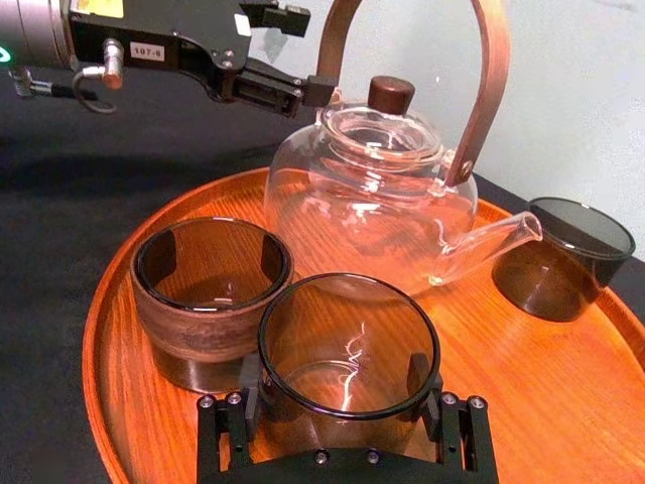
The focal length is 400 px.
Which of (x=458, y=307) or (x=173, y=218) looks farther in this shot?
(x=173, y=218)

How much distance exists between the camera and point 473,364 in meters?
0.228

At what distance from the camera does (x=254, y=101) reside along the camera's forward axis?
0.803 feet

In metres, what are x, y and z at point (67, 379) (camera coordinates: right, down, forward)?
(-0.124, 0.064, 0.190)

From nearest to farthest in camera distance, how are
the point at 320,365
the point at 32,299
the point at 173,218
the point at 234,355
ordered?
the point at 234,355, the point at 320,365, the point at 32,299, the point at 173,218

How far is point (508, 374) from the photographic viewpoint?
0.226 metres

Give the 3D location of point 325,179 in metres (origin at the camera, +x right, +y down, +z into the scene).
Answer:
(0.000, -0.040, 0.232)

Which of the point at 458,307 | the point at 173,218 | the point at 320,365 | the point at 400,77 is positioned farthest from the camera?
the point at 400,77

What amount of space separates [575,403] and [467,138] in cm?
15.7

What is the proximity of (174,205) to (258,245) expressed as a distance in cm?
11.9

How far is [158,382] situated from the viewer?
19.1cm

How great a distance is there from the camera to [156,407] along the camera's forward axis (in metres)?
0.182

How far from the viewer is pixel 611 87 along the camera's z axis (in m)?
0.347

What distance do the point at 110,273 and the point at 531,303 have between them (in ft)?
0.881

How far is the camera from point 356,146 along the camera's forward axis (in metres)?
0.224

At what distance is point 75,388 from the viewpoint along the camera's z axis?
18.7cm

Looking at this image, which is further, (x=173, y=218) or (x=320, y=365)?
(x=173, y=218)

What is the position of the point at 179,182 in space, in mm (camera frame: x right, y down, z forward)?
(-129, -59, 352)

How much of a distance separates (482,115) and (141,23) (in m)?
0.194

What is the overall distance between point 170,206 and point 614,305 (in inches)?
12.64

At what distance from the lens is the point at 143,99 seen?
49.7cm

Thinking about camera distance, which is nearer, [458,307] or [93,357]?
[93,357]

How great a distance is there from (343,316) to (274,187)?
104mm
